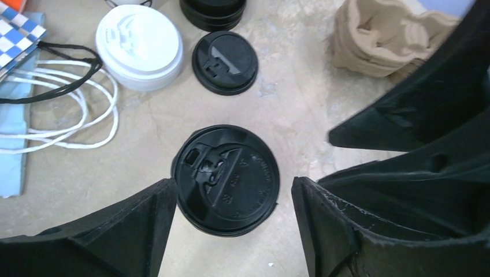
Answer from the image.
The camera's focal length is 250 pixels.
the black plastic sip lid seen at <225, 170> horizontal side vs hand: left
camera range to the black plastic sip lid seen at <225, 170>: 19.6 centimetres
